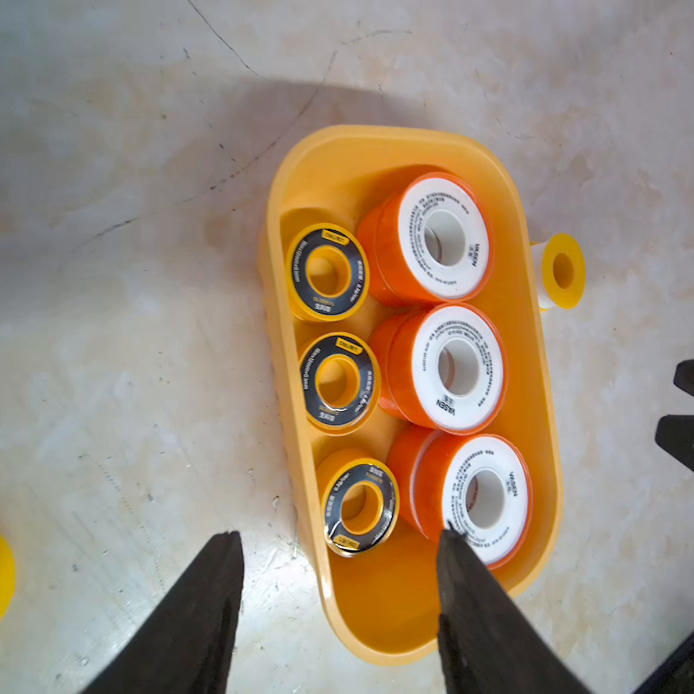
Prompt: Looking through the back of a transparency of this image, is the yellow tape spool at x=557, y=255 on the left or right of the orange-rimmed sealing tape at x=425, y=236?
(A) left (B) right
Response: A

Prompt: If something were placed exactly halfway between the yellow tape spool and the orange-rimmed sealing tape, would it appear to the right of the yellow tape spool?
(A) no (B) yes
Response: A

